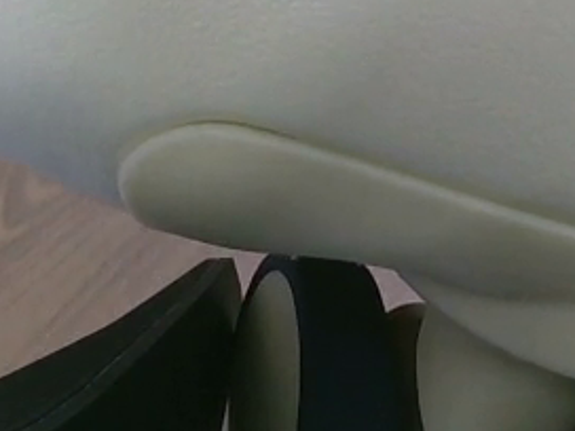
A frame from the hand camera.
Give the depth of the point at [26, 423] relative to the camera. approx. 8.5 cm
What is the distance between the camera and the point at [43, 51]? approx. 7.4 cm
i need the depth for the point at [174, 355] approx. 11.7 cm
Which object has the greater depth, the point at [123, 415] or the point at [176, 39]? the point at [123, 415]
distance the point at [176, 39] and the point at [26, 423] approx. 4.0 cm
What distance separates the point at [157, 68] from the camera? approx. 7.3 cm
Tell me the distance from the camera to the point at [533, 15]. approx. 6.3 cm
Kindly provide the distance between the point at [43, 51] and the point at [533, 15]. approx. 4.1 cm
